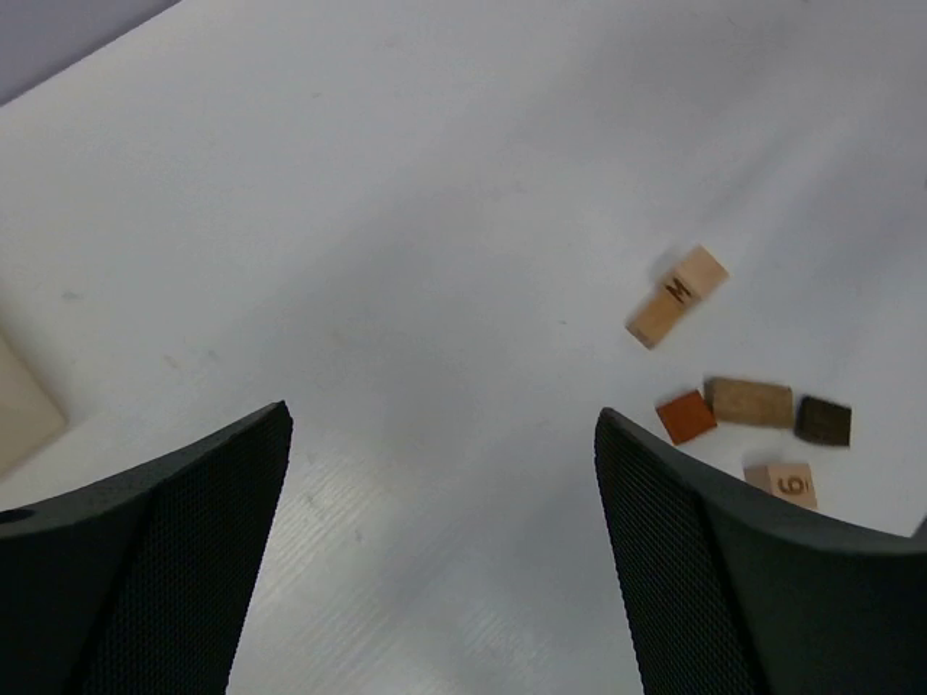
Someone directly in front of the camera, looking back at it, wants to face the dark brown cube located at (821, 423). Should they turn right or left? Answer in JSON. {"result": "left"}
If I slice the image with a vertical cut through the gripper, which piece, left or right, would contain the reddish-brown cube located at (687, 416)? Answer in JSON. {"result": "right"}
